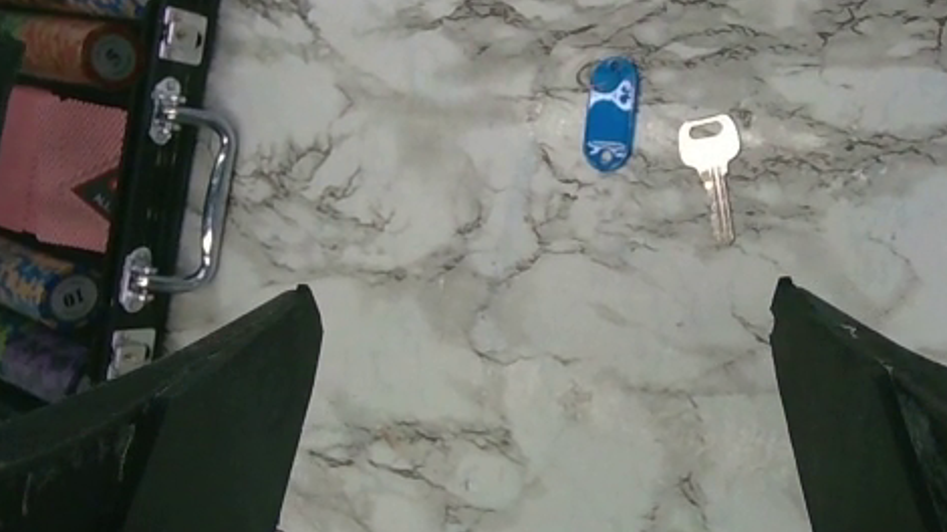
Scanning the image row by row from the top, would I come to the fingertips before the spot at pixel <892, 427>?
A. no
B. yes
B
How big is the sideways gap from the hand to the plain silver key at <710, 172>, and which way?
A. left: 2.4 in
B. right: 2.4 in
B
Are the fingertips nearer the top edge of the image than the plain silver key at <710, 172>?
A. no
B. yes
A
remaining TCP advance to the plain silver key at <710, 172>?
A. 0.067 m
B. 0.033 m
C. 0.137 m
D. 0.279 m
C
